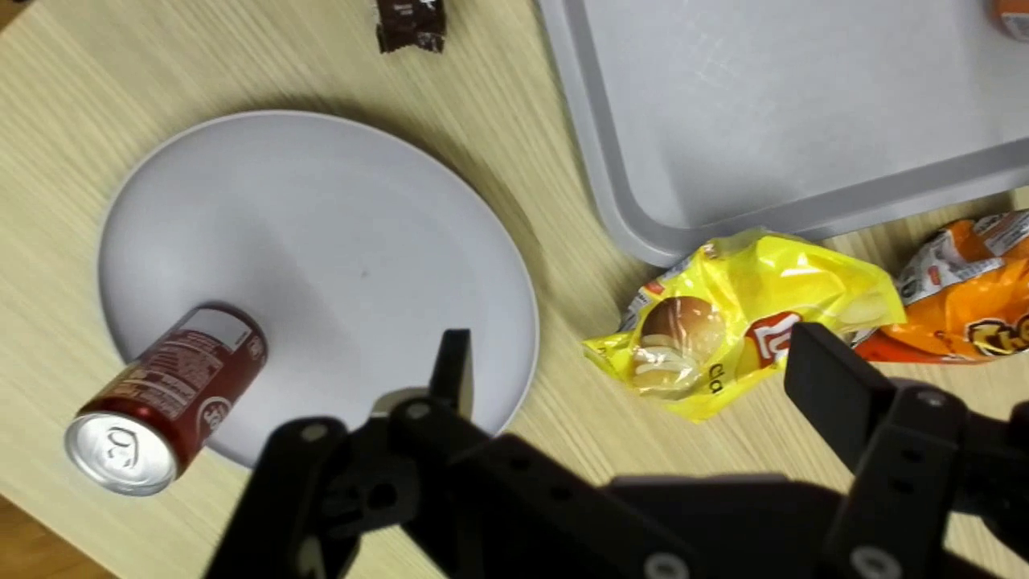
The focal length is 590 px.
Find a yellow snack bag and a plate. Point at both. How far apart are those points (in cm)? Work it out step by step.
Yellow snack bag: pixel (698, 344), depth ~ 32.6 cm
Plate: pixel (287, 215), depth ~ 33.8 cm
Offset across the image ~ 24.4 cm
Depth offset = 33.8 - 32.6 = 1.2 cm
Straight-line distance = sqrt(offset across the image**2 + depth offset**2) = sqrt(24.4**2 + 1.2**2) = 24.4 cm
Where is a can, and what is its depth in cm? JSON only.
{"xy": [141, 429], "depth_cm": 27.6}
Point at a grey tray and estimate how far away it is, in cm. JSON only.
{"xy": [805, 117], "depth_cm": 30.8}
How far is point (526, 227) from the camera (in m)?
0.34
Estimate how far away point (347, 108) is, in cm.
31.4
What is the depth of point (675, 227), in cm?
33.7
